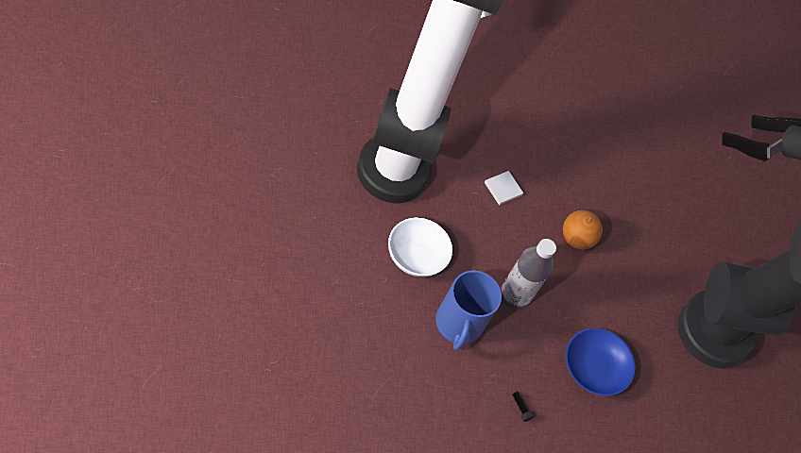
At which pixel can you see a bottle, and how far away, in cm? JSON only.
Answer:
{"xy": [528, 275], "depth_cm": 214.2}

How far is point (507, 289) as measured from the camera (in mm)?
2217

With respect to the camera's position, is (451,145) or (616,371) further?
(451,145)

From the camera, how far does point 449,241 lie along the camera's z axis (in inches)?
88.46

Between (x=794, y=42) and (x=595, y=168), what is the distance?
0.607 m

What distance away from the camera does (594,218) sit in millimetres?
2301

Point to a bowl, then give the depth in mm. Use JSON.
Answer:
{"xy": [600, 361], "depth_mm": 2231}

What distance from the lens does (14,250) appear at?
2.100 metres

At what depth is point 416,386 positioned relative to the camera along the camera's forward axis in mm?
2137

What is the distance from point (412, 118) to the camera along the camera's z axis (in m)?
2.126

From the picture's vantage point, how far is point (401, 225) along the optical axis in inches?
88.55

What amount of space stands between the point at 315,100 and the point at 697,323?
2.646 feet

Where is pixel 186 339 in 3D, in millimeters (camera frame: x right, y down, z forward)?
(-351, 185, 2090)

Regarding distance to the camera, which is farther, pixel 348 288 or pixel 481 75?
pixel 481 75

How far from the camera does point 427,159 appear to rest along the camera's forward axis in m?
2.189

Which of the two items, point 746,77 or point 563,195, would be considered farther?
point 746,77

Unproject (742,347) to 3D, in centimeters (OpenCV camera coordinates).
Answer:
(61.0, 21.6, 227.1)

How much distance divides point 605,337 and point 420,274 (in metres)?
0.345

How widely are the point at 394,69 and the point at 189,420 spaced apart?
809mm
